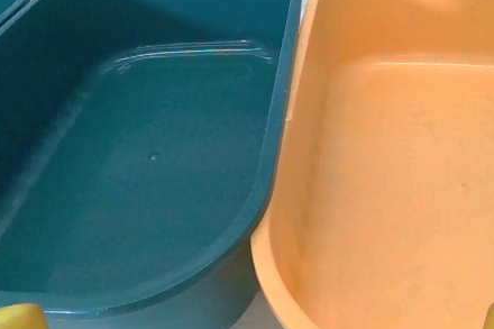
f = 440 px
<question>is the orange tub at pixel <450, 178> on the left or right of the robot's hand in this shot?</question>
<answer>right</answer>
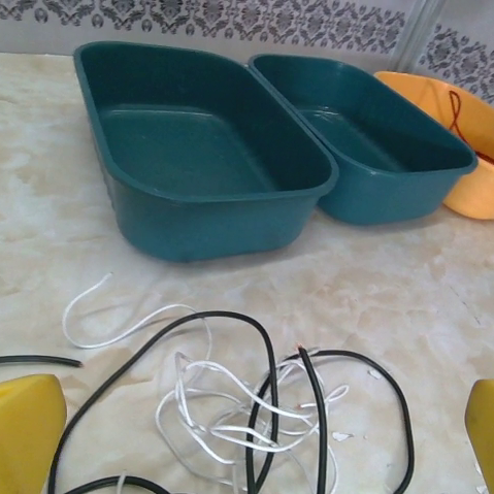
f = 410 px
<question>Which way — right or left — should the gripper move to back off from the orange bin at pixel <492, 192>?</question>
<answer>left</answer>
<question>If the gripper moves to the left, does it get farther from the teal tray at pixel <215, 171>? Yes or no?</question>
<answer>No.</answer>
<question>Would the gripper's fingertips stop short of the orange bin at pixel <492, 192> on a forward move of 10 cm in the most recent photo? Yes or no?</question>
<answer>Yes.</answer>
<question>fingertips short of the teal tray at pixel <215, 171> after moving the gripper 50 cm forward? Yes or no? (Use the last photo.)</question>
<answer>No.</answer>
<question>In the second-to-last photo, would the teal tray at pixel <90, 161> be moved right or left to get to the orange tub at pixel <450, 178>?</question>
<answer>right</answer>
